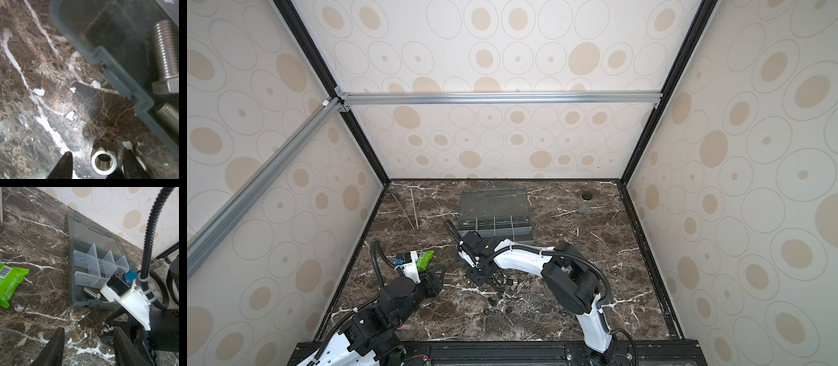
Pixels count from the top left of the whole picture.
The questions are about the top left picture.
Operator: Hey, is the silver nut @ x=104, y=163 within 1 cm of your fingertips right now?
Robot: No
